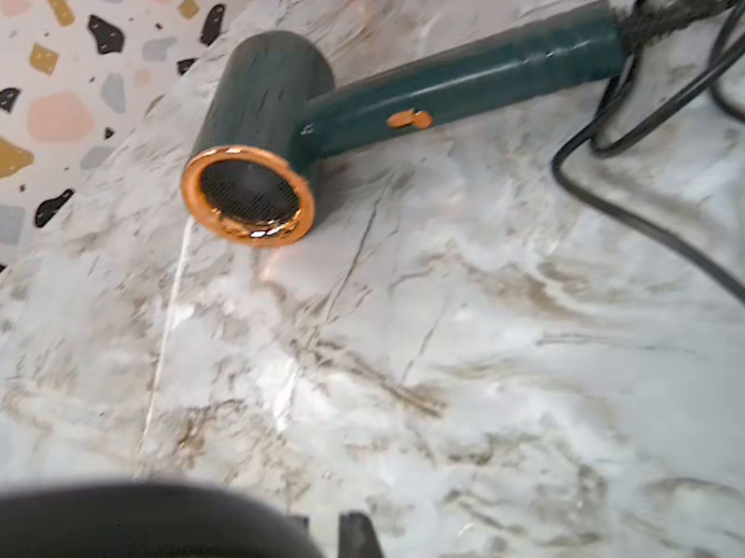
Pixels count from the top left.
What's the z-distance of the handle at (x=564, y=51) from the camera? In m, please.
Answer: 0.285
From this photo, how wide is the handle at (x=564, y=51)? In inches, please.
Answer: 1.2
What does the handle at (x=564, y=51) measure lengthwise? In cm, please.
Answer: 16.2
